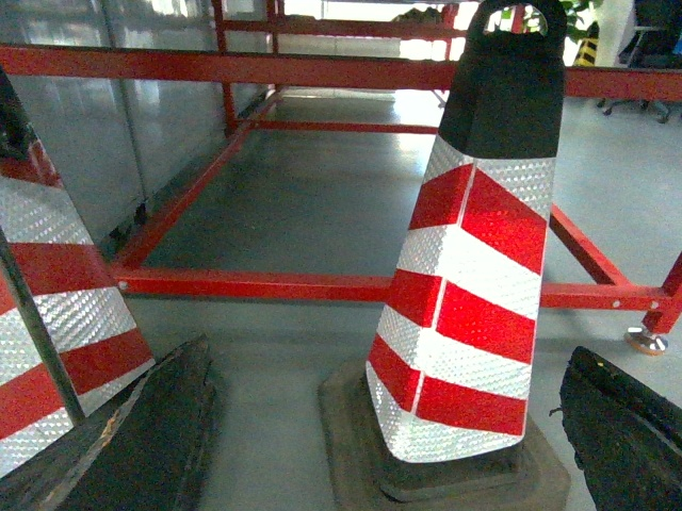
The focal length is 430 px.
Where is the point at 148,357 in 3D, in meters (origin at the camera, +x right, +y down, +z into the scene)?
(-0.298, 0.136, 0.633)

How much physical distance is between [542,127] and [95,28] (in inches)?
41.38

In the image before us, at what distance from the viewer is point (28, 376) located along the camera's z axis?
0.418 meters

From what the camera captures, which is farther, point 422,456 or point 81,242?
point 422,456

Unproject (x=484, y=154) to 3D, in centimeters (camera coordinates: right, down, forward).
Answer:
(13.3, -11.1, 42.7)

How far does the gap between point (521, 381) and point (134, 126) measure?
46.86 inches

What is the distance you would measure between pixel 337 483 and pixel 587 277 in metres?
0.894

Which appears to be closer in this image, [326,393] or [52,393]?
[52,393]

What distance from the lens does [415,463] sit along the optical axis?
23.60 inches

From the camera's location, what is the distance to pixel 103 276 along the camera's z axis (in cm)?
54.1

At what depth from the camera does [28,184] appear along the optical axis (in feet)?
1.450

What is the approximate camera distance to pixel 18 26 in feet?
2.579

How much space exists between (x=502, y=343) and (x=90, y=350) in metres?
0.507

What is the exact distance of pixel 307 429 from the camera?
2.403 ft

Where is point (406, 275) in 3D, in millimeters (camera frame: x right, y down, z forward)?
(73, 12, 565)

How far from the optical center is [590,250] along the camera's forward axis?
1036 mm

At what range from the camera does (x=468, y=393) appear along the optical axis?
553 mm

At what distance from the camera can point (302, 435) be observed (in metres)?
0.722

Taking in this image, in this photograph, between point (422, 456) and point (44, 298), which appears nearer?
point (44, 298)

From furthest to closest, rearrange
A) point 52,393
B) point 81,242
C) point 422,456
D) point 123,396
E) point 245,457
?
point 245,457, point 422,456, point 81,242, point 52,393, point 123,396

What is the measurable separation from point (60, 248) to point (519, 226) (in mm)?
502

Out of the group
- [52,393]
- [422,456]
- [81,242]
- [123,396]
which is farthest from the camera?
[422,456]

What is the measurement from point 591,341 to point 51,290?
39.87 inches
